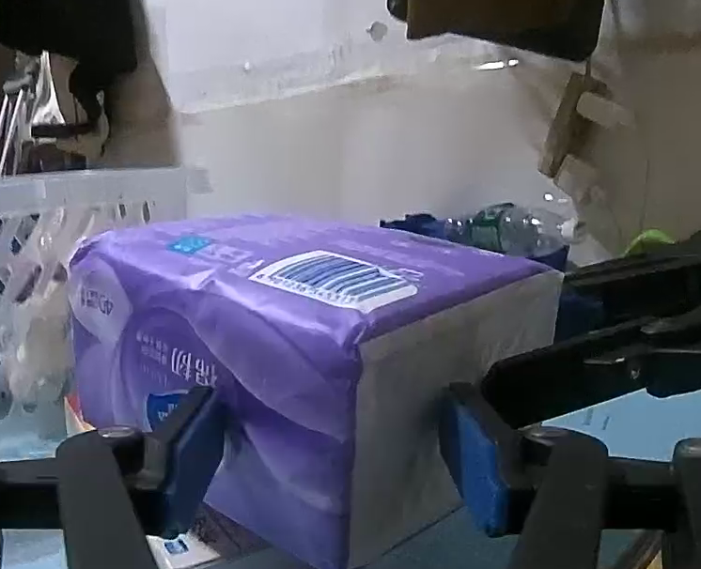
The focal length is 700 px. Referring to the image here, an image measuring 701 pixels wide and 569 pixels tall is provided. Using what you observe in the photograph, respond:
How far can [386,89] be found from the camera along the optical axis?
41.52 inches

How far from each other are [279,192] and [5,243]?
3.156ft

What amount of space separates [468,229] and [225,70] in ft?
2.09

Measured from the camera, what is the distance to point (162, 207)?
1.183 feet

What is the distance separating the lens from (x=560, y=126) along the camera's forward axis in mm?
827

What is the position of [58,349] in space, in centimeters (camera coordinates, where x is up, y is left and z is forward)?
(-3.5, 14.9, 34.1)

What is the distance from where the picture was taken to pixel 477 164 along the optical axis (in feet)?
3.20

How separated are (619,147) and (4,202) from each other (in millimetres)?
731

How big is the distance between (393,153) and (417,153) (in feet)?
0.16

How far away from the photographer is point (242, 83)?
4.137ft

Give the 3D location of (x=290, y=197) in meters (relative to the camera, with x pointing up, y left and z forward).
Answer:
(0.152, 0.105, 1.232)

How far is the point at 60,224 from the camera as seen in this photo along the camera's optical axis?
32.1cm

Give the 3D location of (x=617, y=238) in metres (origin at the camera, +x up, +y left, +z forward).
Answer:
(0.053, -0.331, 0.830)

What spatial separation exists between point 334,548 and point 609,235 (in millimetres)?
767

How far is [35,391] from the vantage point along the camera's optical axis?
0.33 m

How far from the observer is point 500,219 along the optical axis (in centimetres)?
88.3

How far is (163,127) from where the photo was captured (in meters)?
1.45

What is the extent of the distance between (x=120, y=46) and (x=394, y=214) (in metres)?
0.77
